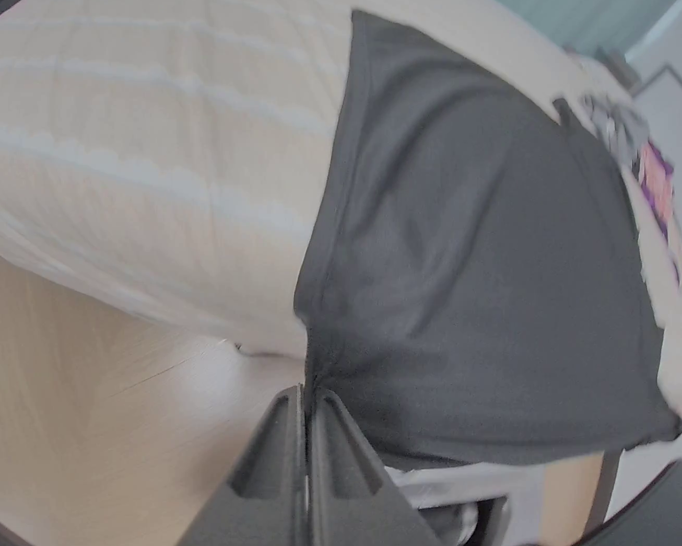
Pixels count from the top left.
depth of the spot at pixel (427, 178)
17.2 cm or so.
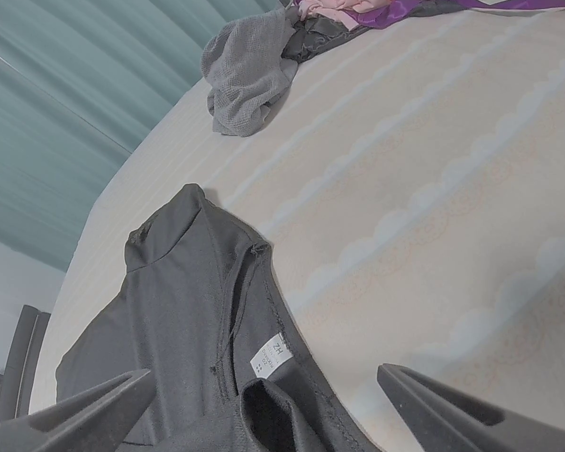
depth of the spot at pixel (295, 346)
14.3 cm or so.
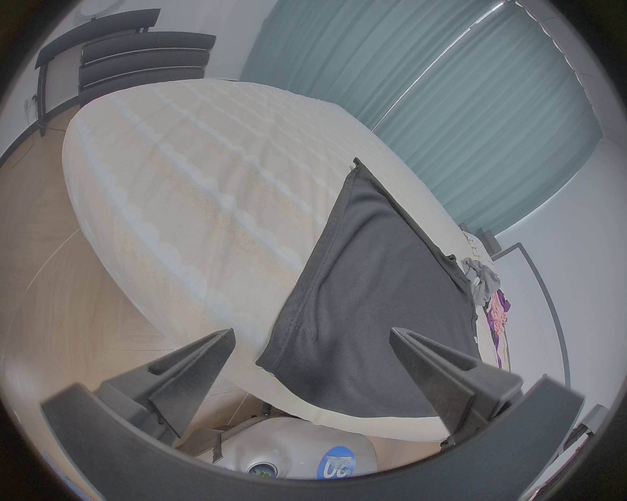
depth of the spot at pixel (184, 224)
12.5 cm or so.
